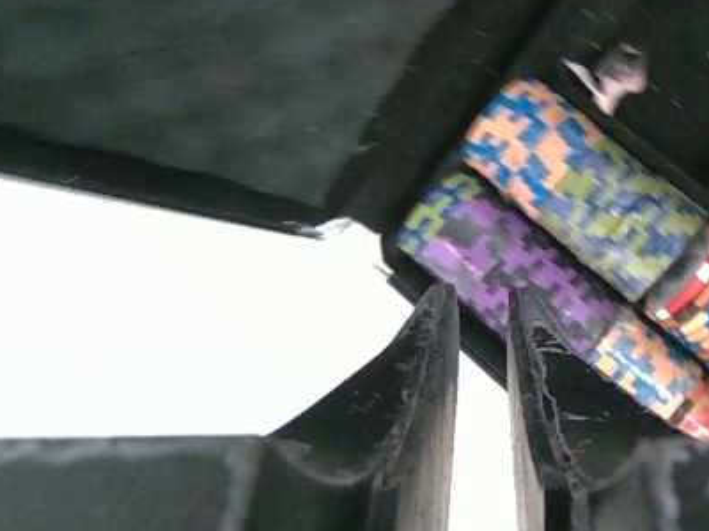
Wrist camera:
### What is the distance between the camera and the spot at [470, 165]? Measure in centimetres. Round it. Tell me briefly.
Maybe 27 cm.

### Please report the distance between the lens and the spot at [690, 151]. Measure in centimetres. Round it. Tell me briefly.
Its depth is about 26 cm.

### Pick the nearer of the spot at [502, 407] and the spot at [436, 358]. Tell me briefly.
Closer: the spot at [436, 358]

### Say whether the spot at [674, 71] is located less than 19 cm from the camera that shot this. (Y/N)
N

